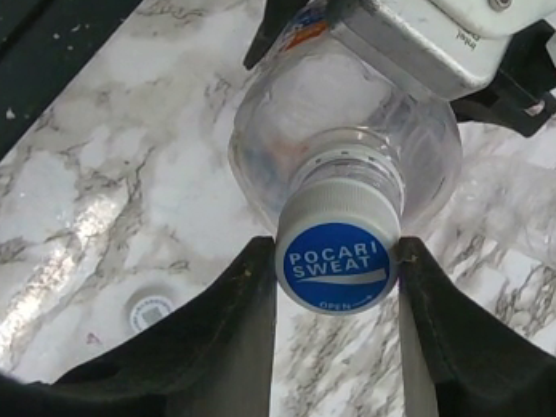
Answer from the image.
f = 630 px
**Question:** How far from the camera would you say the blue-and-orange label at column 308, row 28 is? (Unit: meters) No need to be exact.
**Answer:** 0.19

**Question:** How distant is the blue-and-orange label at column 308, row 28 from the small whitish round cap at column 148, row 307? (Unit: meters) No need to be exact.
**Answer:** 0.28

**Question:** What's the camera's distance to the blue round plastic screw cap at column 337, row 249? (Unit: meters) No need to be exact.
**Answer:** 0.14

**Question:** Compared with the surface at column 140, row 61, is the surface at column 303, row 396 closer to the camera? Yes or no?
**Answer:** no

**Question:** How far away from the viewer does the small whitish round cap at column 148, row 307 sit? (Unit: meters) No need to be exact.
**Answer:** 0.43

**Question:** How far away does the surface at column 553, row 307 sit from the point where this was shot? (Unit: meters) No need to be exact.
**Answer:** 0.54

**Question:** Looking at this photo, what's the depth of the surface at column 455, row 251? (Unit: meters) No need to be exact.
**Answer:** 0.49

**Question:** Where along the depth axis is the surface at column 314, row 117, counting from the camera? (Unit: meters) No need to be exact.
**Answer:** 0.17

